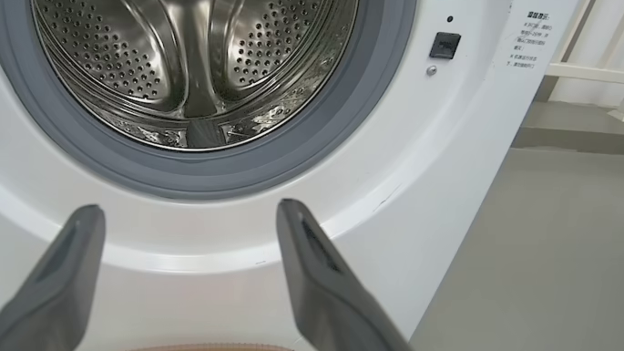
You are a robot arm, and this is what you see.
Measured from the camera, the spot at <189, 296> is 0.447 meters away.
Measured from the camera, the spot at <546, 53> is 0.404 meters away.
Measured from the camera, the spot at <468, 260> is 0.923 meters away.
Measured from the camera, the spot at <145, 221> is 0.401 meters away.
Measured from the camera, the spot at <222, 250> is 0.447 meters away.
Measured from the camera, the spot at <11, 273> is 0.367 meters away.
